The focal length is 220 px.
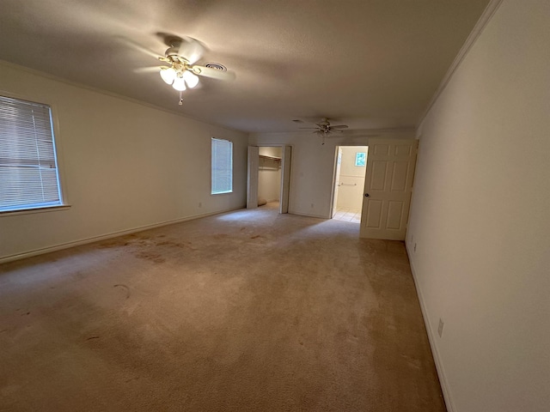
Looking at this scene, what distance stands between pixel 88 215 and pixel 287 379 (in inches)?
150

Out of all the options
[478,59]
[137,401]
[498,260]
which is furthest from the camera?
[478,59]

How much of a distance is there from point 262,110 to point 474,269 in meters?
3.85

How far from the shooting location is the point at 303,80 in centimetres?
267

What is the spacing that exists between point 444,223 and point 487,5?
146 centimetres

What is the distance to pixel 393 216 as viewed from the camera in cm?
454

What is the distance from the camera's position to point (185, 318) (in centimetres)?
199

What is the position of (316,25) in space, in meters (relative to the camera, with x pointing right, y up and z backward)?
(0.31, 1.35, -1.67)

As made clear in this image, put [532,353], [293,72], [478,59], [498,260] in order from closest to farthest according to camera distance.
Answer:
[532,353] → [498,260] → [478,59] → [293,72]

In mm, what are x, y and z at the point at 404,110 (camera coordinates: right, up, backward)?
(2129, 1577, -3691)

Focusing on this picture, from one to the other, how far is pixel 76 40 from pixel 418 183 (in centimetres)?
451

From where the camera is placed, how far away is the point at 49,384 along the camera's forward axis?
1.35 m

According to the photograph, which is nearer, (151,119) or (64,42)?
(64,42)

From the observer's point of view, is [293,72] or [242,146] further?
[242,146]

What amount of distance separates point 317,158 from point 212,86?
3785 millimetres

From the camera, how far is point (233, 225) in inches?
200

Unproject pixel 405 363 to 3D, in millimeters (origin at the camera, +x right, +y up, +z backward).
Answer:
(933, -1129, -1606)

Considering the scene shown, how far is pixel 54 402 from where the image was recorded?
1.25 meters

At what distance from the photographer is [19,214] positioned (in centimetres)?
285

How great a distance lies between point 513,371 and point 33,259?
4537mm

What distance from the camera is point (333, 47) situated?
1953 mm

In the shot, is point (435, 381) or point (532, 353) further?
point (435, 381)

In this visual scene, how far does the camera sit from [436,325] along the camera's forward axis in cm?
172
